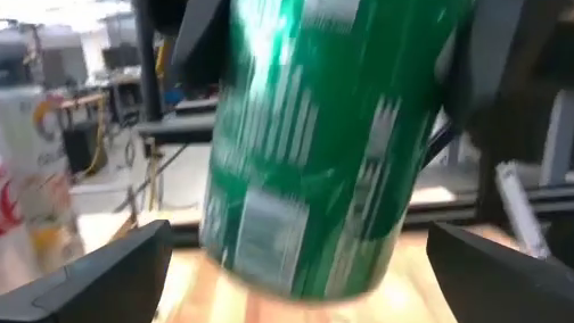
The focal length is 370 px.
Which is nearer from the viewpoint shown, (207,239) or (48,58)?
(207,239)

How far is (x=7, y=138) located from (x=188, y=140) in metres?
0.78

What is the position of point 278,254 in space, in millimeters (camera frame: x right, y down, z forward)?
(-2, 23, 91)

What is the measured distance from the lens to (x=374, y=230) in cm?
9.3

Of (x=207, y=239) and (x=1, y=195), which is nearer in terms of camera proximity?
(x=207, y=239)

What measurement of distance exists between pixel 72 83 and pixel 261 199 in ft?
17.02

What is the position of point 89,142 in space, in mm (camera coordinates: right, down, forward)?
(-2169, -206, 3918)

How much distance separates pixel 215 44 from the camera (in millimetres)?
95

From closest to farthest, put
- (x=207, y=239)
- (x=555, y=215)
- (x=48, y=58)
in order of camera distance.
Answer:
(x=207, y=239), (x=555, y=215), (x=48, y=58)

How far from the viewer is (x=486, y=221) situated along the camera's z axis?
63.2 centimetres

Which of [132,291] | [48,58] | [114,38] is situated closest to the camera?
[132,291]

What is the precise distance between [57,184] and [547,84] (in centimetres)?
31.0

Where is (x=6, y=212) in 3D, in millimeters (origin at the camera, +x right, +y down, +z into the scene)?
(-171, 31, 213)

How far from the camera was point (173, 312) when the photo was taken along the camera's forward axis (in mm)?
463

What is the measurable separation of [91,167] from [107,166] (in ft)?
0.64

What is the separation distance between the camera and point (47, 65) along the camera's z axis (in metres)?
4.25

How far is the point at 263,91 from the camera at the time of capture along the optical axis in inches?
3.36

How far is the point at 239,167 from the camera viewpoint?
0.300 feet

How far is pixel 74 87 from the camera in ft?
14.62

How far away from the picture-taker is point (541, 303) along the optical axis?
0.07 meters

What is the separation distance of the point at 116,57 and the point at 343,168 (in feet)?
17.38

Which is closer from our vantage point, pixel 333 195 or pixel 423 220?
pixel 333 195
